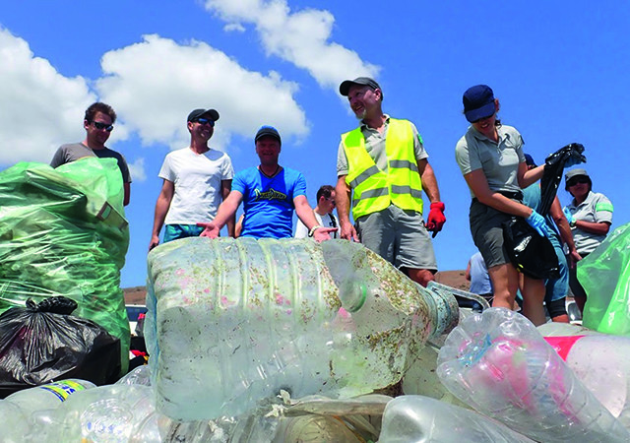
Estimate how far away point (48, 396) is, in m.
2.076
